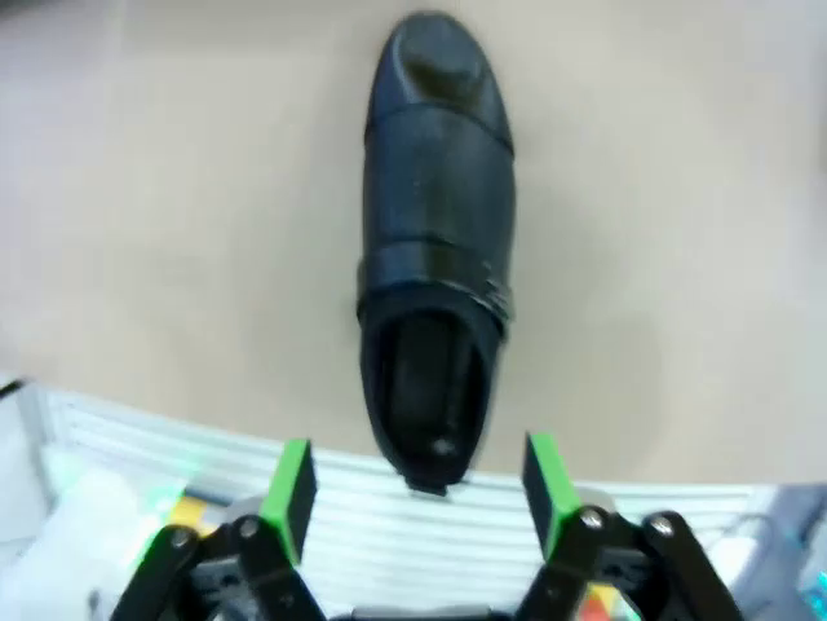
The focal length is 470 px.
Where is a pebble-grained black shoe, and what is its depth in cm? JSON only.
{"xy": [437, 199], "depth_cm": 22.6}
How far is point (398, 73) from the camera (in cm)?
23.2
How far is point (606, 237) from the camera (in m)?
0.293
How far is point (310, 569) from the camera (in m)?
0.573
